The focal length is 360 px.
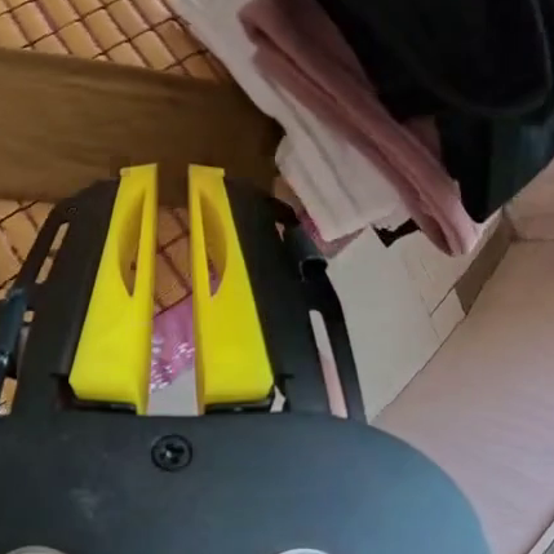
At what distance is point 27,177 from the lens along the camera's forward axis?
0.201 meters

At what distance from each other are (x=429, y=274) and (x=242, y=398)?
1.329 metres

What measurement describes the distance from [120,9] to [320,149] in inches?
7.67

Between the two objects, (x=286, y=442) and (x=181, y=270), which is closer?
(x=286, y=442)

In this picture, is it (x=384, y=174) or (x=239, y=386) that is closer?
(x=239, y=386)

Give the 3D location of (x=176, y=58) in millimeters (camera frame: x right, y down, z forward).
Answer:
(-73, -167, 237)

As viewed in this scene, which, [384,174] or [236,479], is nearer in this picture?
[236,479]

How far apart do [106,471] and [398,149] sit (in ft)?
0.773

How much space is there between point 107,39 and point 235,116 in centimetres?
12.0

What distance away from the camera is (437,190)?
0.243m

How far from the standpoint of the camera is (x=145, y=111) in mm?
230

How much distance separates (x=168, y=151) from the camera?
243 millimetres

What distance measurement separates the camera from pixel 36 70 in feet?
0.618

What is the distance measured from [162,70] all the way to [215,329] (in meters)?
0.237

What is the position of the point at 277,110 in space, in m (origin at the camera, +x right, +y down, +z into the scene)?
(0.004, -0.116, 0.239)

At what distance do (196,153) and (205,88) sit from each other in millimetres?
52

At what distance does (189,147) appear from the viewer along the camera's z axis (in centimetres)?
24.9

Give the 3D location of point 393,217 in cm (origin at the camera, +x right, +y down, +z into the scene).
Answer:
(9.0, -4.1, 27.8)

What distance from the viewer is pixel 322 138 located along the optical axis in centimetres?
24.5

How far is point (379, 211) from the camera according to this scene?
0.269 metres

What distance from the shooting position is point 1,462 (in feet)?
0.140
